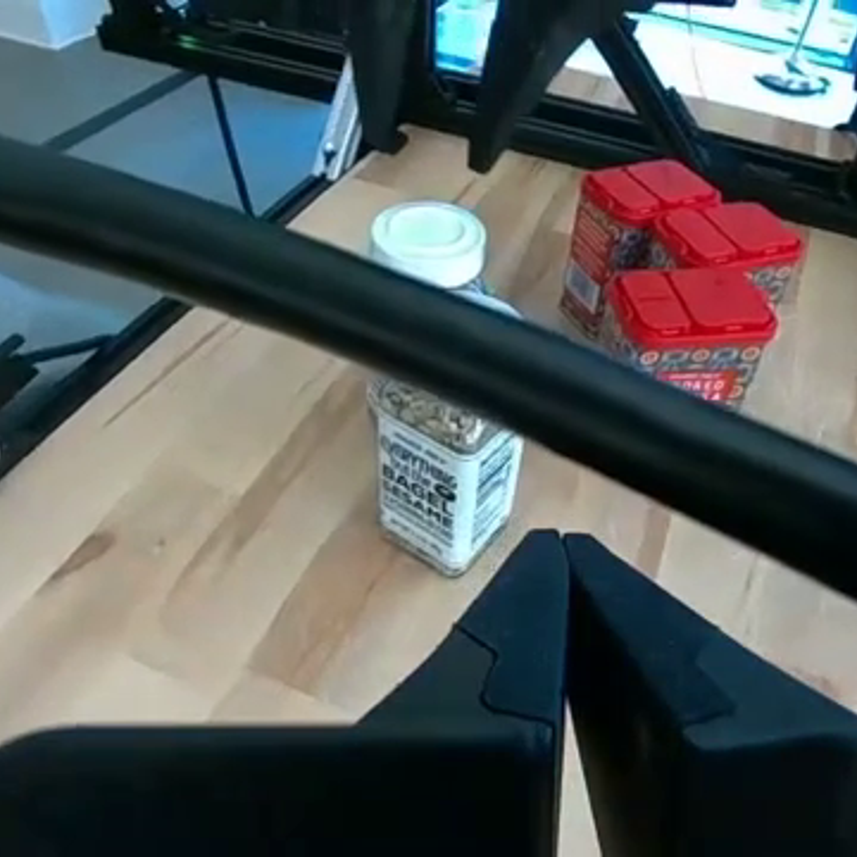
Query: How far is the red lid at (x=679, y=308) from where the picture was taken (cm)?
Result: 32.1 cm.
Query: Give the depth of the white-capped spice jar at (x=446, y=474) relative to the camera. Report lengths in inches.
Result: 10.7 in.
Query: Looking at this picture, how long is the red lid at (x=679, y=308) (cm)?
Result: 6.6 cm.
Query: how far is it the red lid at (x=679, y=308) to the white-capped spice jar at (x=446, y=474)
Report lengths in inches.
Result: 5.0 in.
